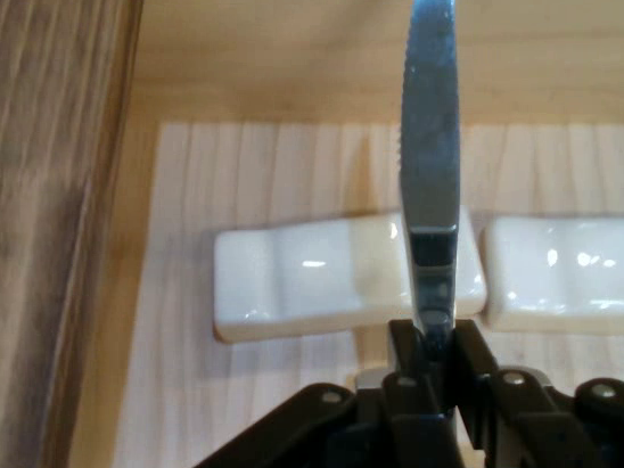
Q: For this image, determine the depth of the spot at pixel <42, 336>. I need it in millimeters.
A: Roughly 173 mm from the viewpoint.
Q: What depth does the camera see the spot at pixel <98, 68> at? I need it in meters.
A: Estimated at 0.201 m.
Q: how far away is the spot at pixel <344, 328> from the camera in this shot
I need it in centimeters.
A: The depth is 27.6 cm.
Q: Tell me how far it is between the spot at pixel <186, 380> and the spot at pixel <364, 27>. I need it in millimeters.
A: It's about 153 mm.
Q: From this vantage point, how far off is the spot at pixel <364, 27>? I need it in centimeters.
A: 25.4 cm.
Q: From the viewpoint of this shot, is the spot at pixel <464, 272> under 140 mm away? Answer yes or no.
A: No
